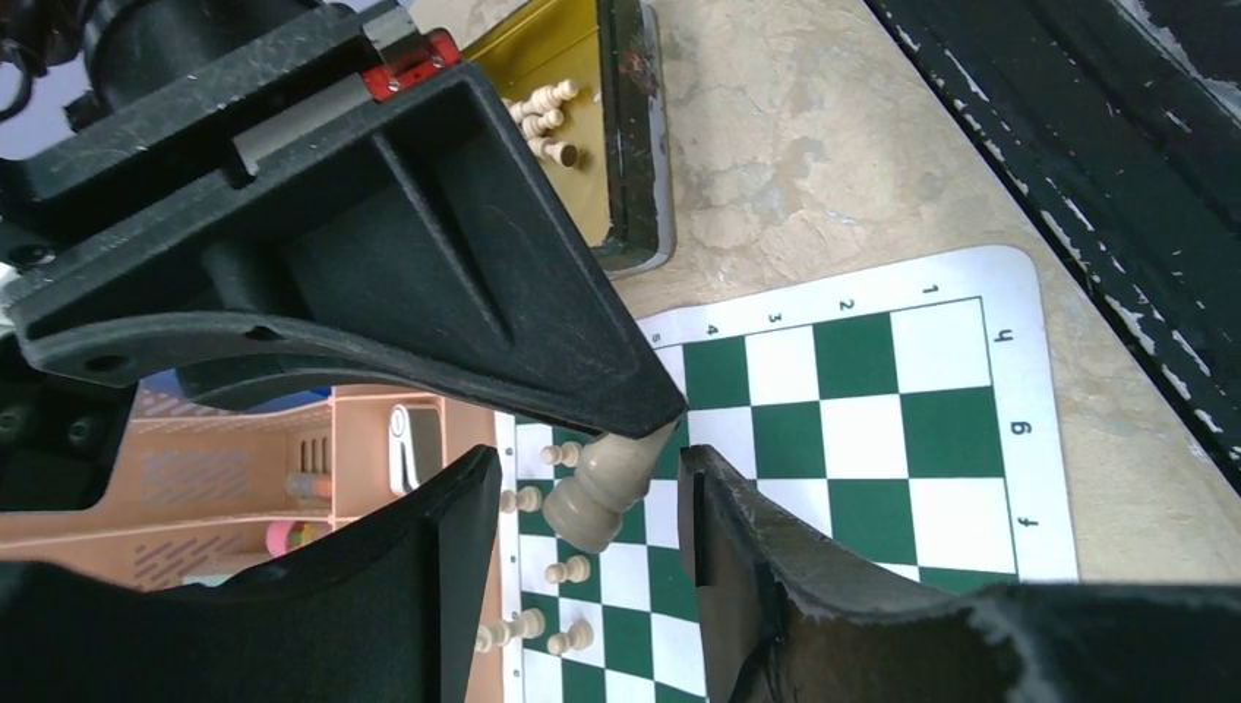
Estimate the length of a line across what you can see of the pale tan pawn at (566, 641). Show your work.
Physical span ≈ 2.9 cm
Edges: (548, 651), (591, 629)
Span in pixels = √((591 - 548)² + (651 - 629)²) = 48 px
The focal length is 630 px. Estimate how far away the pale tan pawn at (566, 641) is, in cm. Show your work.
Distance from the camera = focal length · physical span / span in pixels = 630 · 2.9 / 48 = 38.1 cm
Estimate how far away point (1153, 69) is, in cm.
22.4
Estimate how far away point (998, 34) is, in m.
0.259
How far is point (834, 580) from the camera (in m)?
0.074
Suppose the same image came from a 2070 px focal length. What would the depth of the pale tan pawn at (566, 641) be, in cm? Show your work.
Distance from the camera = focal length · physical span / span in pixels = 2070 · 2.9 / 48 = 125.1 cm
